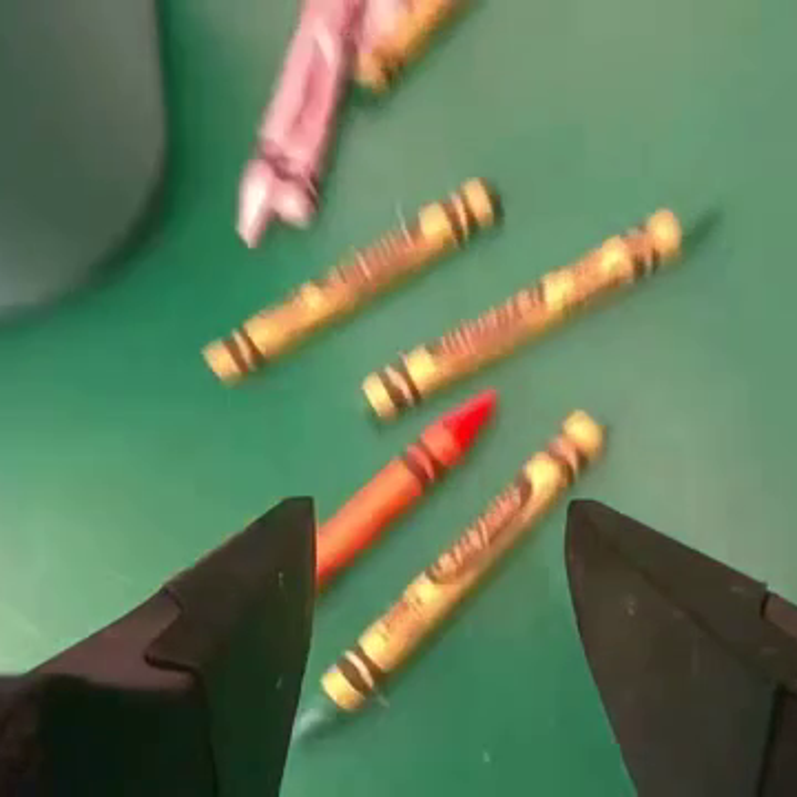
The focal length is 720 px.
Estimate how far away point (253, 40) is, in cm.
20.7
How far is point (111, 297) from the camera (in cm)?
19.3
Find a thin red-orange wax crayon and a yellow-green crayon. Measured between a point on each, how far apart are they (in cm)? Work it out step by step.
Thin red-orange wax crayon: at (412, 472), depth: about 15.5 cm
Yellow-green crayon: at (463, 213), depth: about 16.9 cm
Gap in the image plane: about 6.1 cm
Depth gap = 16.9 - 15.5 = 1.4 cm
Distance = sqrt(gap in the image plane^2 + depth gap^2) = sqrt(6.1^2 + 1.4^2) = 6.3 cm
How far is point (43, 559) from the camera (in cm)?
17.6
